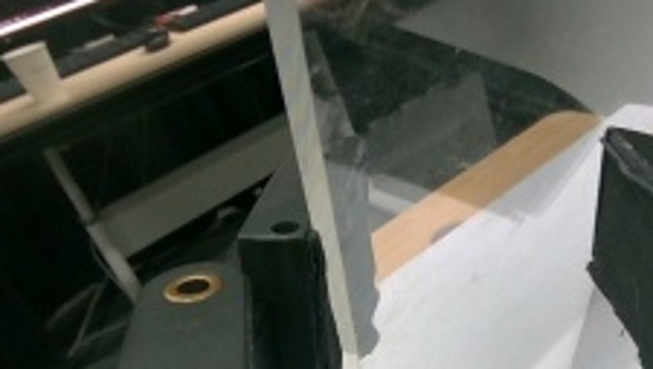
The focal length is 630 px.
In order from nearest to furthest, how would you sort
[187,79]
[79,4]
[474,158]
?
[474,158] → [187,79] → [79,4]

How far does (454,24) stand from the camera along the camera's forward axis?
89 millimetres

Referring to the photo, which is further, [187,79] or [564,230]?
[187,79]

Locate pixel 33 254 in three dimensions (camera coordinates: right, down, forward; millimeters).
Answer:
(-730, 180, 1752)

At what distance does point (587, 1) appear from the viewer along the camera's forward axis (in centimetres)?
10.4

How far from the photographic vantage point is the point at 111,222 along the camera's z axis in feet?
5.898

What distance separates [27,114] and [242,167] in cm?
79.3

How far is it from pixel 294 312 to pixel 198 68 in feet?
3.888

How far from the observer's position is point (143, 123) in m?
1.945

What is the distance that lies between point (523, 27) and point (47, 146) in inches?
44.13

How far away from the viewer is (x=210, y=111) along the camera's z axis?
203.0 centimetres

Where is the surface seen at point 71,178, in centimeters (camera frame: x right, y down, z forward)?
(-59.8, -1.2, 164.2)

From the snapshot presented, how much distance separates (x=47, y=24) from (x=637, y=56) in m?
1.664

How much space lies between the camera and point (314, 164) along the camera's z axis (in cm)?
8.3

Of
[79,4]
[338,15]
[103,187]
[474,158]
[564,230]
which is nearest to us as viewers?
[338,15]

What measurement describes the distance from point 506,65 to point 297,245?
45mm

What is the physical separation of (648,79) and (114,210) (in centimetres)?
178.1

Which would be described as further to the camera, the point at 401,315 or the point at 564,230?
the point at 564,230

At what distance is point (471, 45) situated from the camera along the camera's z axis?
0.093 m

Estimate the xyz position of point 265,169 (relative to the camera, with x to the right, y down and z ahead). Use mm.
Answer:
(-177, -43, 2014)

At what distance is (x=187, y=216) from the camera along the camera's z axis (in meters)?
1.908

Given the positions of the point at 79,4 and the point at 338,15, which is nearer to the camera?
the point at 338,15

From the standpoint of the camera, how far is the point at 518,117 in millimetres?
105
